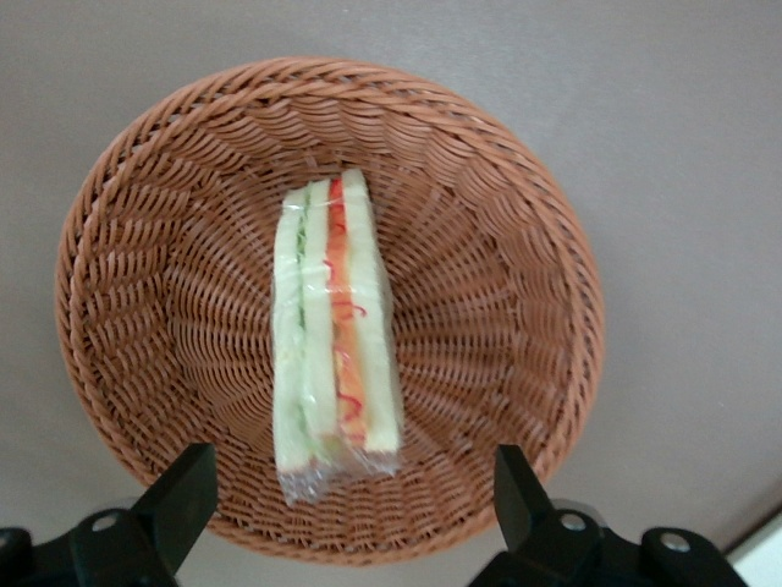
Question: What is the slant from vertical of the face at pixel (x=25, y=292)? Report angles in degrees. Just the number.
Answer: 90

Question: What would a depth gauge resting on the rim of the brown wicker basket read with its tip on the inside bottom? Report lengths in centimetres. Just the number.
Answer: 5

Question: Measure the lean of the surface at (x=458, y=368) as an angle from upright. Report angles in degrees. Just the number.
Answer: 84

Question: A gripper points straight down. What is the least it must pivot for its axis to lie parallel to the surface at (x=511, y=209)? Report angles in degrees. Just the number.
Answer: 30

